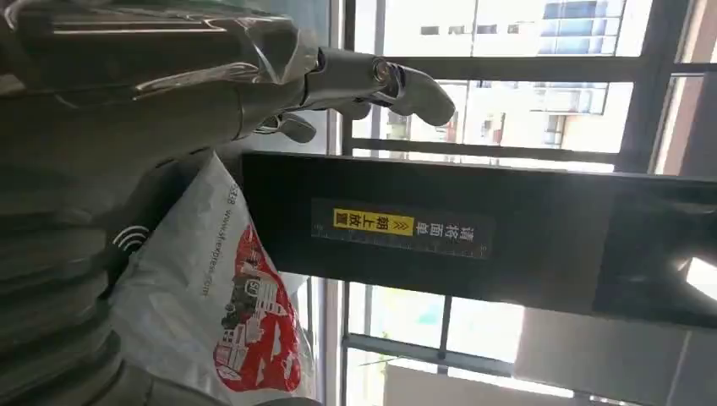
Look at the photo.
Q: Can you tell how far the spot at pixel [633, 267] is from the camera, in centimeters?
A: Somewhere near 26.0 cm.
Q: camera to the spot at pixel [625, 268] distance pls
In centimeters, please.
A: Depth: 26.1 cm.
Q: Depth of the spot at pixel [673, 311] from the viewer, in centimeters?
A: Roughly 25.9 cm.
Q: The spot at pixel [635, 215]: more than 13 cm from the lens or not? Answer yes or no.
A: yes
